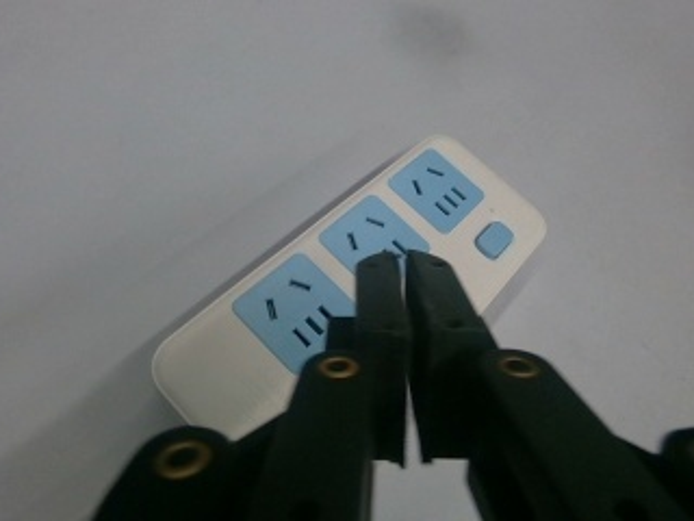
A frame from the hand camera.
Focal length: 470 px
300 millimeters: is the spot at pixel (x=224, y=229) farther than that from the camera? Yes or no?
no
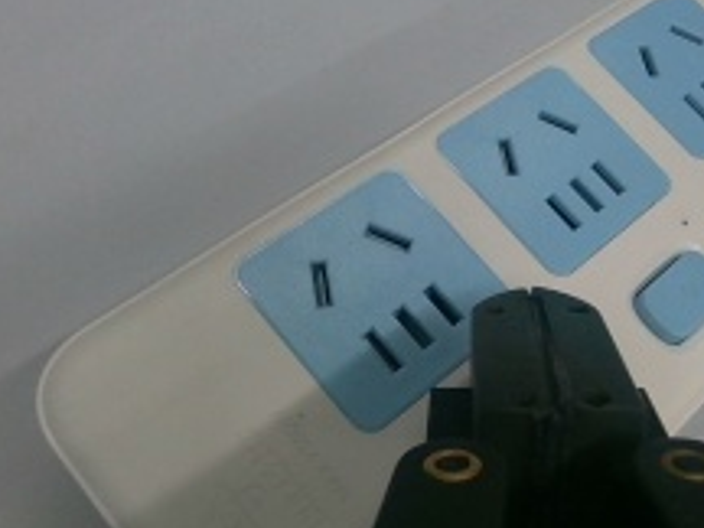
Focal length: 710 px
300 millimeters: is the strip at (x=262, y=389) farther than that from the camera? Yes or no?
no
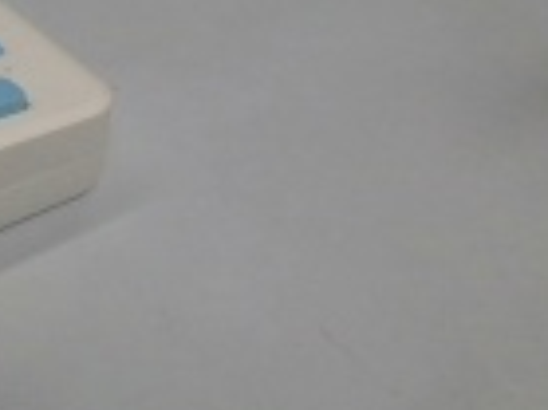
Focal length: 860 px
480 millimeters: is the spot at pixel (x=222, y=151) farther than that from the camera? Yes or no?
no
